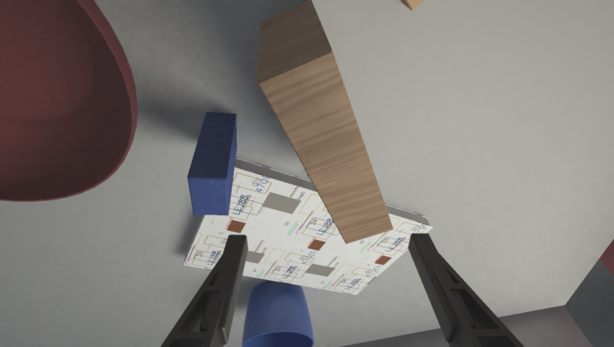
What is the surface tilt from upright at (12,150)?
47°
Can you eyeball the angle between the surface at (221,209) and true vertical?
90°
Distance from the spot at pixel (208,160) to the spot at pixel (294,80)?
83mm
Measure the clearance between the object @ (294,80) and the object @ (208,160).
45mm
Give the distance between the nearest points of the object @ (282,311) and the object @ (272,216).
11mm
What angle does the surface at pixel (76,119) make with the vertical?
59°
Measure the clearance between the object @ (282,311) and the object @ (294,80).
180mm
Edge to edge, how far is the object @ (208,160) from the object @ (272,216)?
7mm
